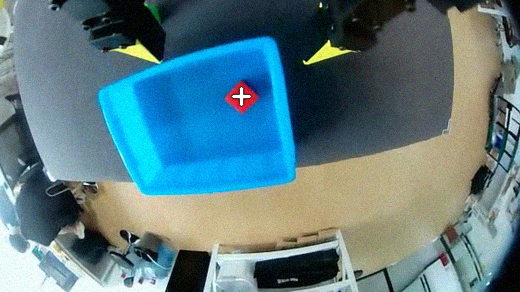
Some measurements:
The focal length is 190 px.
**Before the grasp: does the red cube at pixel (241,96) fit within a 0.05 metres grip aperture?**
yes

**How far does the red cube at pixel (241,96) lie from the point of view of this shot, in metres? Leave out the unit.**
0.223

